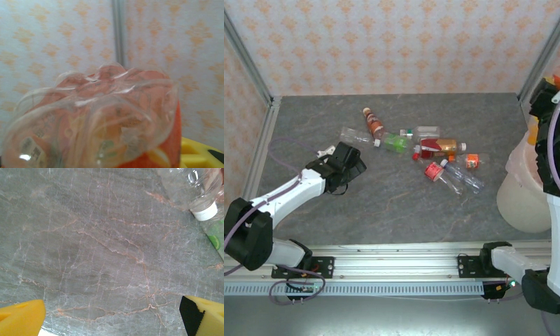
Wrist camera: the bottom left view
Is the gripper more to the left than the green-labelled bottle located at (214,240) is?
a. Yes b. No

a

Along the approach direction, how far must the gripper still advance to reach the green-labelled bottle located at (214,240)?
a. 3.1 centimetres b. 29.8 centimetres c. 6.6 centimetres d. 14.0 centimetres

d

